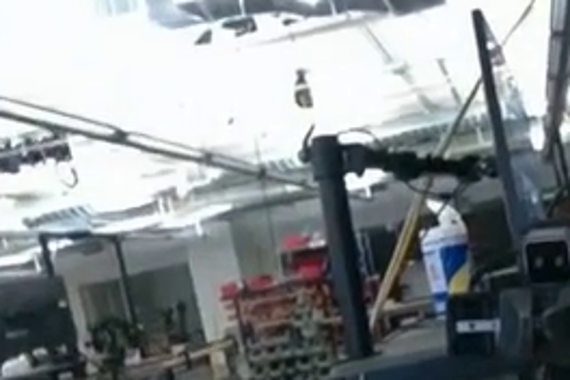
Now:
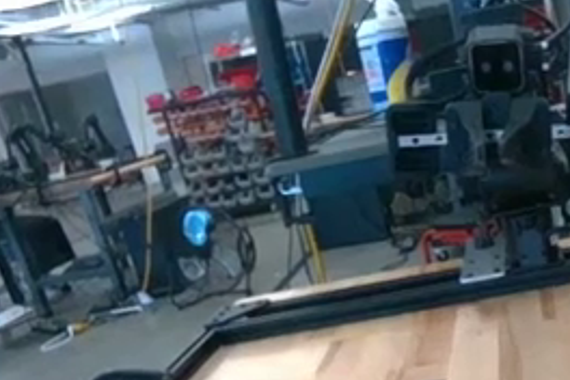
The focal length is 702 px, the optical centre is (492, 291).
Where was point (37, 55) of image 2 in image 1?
[129, 249]
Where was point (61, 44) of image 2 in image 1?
[151, 239]
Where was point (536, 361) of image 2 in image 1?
out of view
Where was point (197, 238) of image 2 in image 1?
out of view
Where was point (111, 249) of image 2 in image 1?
out of view
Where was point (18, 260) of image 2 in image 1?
out of view
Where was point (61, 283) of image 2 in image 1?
out of view
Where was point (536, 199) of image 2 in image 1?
out of view
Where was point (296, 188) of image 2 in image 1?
out of view
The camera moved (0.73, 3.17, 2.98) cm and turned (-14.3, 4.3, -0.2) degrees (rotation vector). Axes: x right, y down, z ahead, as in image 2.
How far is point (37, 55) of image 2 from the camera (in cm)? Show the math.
Same point in image 1: (129, 249)
Lens distortion: too large to triangulate
Depth ≈ 417.5 cm
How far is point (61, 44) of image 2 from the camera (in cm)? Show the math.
Same point in image 1: (151, 239)
Lens distortion: small
Without the rotation = (151, 239) rotated by (14.3, -4.3, 0.2) degrees = (63, 48)
Parallax in y = 48 - 44 = 4 px, too small to triangulate
Depth ≈ 417.2 cm
